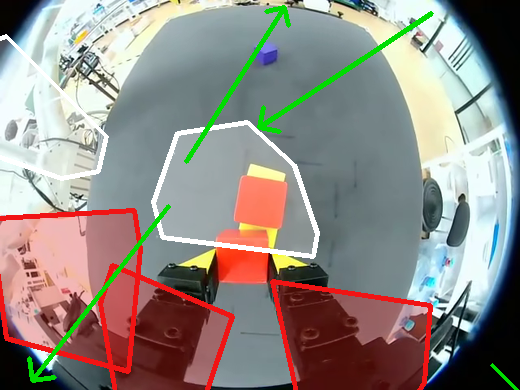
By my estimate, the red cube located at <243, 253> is 10 cm from the camera.
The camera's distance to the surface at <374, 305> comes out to 18 cm.
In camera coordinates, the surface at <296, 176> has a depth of 22 cm.
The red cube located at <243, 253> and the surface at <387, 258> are 26 cm apart.
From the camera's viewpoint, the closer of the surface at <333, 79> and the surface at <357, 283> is the surface at <357, 283>.
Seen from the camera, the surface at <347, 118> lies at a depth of 23 cm.
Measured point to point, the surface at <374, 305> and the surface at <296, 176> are 27 cm apart.
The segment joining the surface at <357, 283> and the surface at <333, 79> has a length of 34 cm.
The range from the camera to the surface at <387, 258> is 19 cm.
